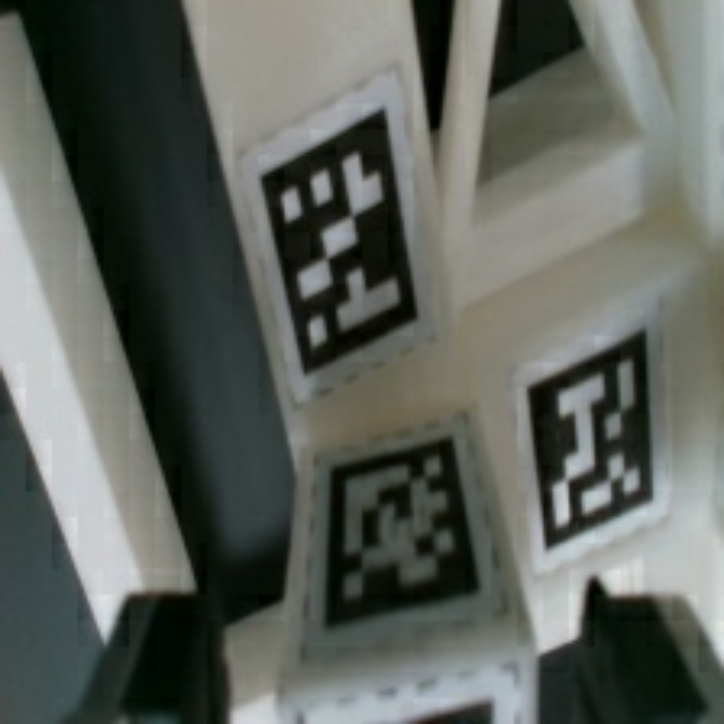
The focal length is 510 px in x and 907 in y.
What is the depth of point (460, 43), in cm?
8.2
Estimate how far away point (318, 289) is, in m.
0.081
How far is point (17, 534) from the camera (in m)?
0.212
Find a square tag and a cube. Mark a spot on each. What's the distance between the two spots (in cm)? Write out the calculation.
Square tag: pixel (331, 198), depth ≈ 7.8 cm
Cube: pixel (402, 596), depth ≈ 6.6 cm
Difference in the image plane ≈ 3.2 cm
Depth difference = 7.8 - 6.6 = 1.2 cm
Distance = √(difference in the image plane² + depth difference²) = √(3.2² + 1.2²) = 3.4 cm
